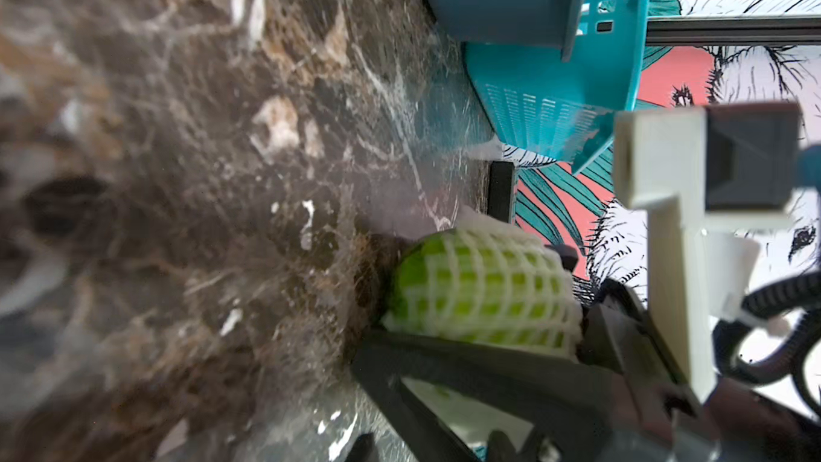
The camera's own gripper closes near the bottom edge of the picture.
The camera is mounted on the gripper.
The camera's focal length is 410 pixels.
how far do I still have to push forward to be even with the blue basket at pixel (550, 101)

Roughly 21.7 centimeters.

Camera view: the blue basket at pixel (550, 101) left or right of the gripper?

The blue basket at pixel (550, 101)? right.

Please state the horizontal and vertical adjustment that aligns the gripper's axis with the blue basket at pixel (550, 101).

Shift 8.2 centimeters to the right and 3.3 centimeters up.

